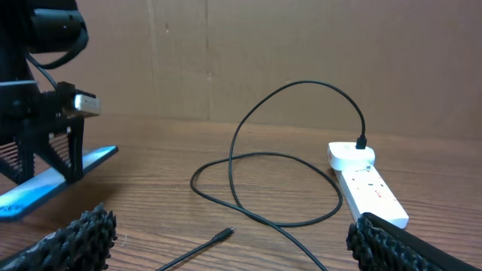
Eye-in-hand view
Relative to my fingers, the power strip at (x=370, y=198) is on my right.
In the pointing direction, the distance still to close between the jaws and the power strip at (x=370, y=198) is 20 cm.
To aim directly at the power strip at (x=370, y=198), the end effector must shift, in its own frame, down.
